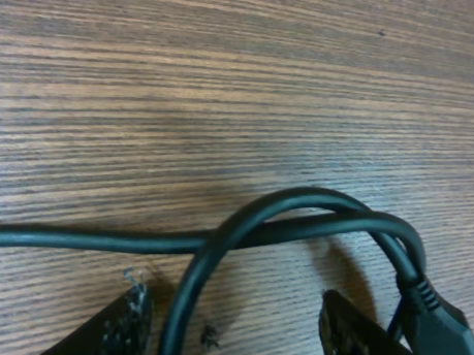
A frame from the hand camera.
**What distance lies between the plug near (438, 331) and the tips of the gripper (inches)? Tell me briefly.**
About 2.7 inches from the plug near (438, 331).

